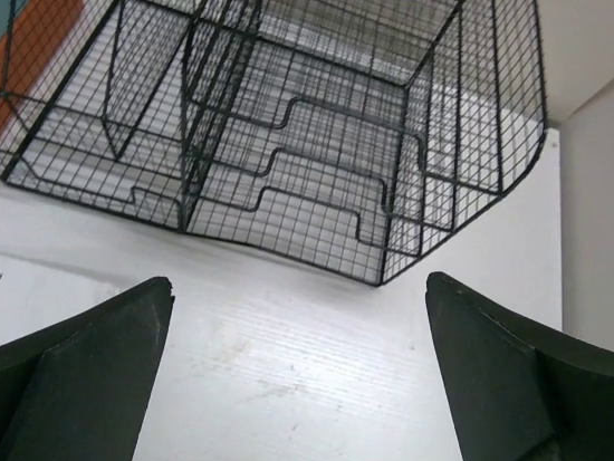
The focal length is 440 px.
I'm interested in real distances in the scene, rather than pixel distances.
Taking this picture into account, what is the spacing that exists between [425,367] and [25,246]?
405 millimetres

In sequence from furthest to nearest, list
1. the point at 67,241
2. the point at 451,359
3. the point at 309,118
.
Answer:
the point at 309,118 → the point at 67,241 → the point at 451,359

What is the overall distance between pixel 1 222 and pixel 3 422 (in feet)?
1.377

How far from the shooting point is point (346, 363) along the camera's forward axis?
432 millimetres

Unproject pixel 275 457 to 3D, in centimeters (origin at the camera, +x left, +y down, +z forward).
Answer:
(2.8, 19.7, 38.4)

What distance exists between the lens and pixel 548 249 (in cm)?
55.1

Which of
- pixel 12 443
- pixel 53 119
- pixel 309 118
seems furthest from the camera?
pixel 309 118

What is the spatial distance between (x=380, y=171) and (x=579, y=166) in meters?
0.281

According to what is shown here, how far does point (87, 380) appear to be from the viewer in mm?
95

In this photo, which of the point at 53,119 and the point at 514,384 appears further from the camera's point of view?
the point at 53,119

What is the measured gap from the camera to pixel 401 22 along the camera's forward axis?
57.2 cm

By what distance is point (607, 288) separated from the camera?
0.468 meters

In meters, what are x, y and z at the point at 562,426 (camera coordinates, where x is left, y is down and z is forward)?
(-0.040, 0.031, 0.068)

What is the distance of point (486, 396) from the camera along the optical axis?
98mm

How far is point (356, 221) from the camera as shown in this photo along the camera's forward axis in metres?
0.501

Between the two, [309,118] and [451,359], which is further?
[309,118]

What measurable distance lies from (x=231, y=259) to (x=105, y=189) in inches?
5.78

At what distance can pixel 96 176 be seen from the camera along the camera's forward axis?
1.483ft

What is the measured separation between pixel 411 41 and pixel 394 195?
0.754 ft

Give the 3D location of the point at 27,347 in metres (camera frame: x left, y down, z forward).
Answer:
(0.055, 0.023, 0.088)

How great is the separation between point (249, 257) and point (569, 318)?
376mm

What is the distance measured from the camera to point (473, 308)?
10.7 centimetres

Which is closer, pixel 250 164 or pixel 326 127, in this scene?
pixel 250 164
